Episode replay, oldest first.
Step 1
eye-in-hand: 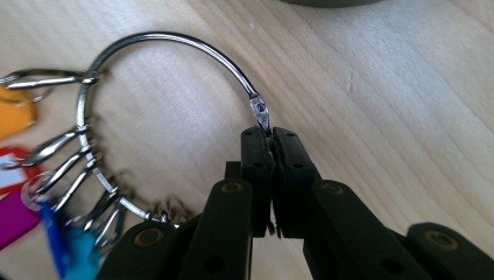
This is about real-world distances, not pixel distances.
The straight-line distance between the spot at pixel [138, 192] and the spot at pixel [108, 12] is 3.2 inches.
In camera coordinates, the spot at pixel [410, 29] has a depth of 3.8 inches.
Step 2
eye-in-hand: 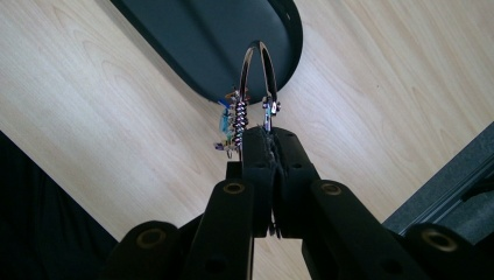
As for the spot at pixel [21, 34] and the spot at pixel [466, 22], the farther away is the spot at pixel [466, 22].
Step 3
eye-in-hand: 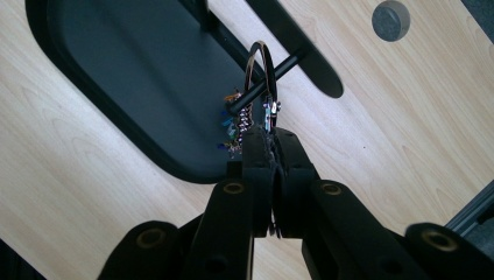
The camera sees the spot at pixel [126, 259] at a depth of 2.0 inches.
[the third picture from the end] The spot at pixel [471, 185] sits 4.7 inches from the camera.
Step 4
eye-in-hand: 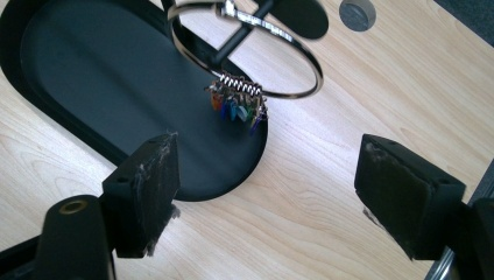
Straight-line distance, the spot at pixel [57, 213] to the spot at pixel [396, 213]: 3.6 inches.
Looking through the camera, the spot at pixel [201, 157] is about 11.0 inches away.
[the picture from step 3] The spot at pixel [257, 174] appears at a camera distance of 3.1 inches.
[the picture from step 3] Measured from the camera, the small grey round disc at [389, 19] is 12.2 inches away.
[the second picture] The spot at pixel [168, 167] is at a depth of 12.4 inches.
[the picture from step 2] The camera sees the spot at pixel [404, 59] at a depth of 13.4 inches.
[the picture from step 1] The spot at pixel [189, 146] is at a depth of 4.6 inches.
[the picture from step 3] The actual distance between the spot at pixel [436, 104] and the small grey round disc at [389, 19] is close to 4.9 inches.
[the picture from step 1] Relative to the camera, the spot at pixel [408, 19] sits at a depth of 3.8 inches.
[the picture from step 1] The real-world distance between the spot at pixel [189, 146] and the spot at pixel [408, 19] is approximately 4.1 inches.
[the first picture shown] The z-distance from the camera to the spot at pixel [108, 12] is 3.9 inches.
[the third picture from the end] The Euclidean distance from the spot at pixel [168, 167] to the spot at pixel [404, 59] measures 13.5 inches.
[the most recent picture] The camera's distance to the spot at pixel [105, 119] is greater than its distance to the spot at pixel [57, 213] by 8.4 inches.
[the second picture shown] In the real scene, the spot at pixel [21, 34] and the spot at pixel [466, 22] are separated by 22.0 inches, point to point.
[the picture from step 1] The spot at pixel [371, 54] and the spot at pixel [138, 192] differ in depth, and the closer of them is the spot at pixel [371, 54].
